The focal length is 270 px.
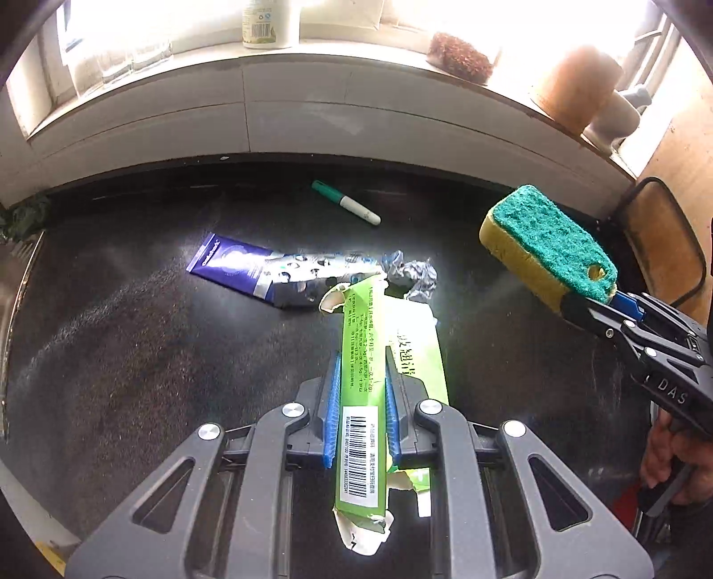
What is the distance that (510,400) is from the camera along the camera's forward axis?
246 millimetres

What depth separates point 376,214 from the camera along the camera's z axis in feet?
1.080

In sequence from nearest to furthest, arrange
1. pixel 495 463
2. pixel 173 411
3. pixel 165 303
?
1. pixel 495 463
2. pixel 173 411
3. pixel 165 303

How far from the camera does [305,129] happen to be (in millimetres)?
276

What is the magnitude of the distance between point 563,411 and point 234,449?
35.9cm

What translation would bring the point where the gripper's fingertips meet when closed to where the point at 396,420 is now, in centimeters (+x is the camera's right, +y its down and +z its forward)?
(1.2, 0.5, -5.5)

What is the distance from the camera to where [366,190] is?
1.133 ft

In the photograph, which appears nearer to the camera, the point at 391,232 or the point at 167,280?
the point at 167,280

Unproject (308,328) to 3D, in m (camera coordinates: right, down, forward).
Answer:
(-0.046, 0.037, 0.252)

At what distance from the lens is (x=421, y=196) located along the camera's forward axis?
1.169ft

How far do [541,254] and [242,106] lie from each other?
1.039ft

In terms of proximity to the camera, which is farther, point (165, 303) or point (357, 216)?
point (357, 216)

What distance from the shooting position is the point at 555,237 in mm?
141

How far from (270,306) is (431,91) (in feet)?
0.927

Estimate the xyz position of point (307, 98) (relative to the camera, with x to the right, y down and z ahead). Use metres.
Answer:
(-0.054, -0.204, 0.239)

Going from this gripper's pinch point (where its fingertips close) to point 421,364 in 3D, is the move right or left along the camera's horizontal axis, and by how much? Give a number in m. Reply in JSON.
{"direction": "right", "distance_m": 0.031}

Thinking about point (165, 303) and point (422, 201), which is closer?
point (165, 303)

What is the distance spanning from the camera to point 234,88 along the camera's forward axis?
21.3 cm

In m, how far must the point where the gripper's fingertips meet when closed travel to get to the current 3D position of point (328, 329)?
0.127

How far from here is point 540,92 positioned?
228 mm

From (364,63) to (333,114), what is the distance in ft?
0.235

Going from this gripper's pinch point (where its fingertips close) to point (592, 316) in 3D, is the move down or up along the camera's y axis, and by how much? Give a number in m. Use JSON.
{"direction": "up", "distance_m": 0.019}

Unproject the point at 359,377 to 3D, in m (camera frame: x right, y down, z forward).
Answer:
(0.001, 0.034, 0.101)

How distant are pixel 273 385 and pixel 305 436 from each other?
0.167 m

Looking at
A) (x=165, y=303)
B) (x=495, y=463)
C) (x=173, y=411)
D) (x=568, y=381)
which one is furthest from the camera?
(x=568, y=381)

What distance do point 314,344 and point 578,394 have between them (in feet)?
1.138

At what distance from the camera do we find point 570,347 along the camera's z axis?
0.289 m
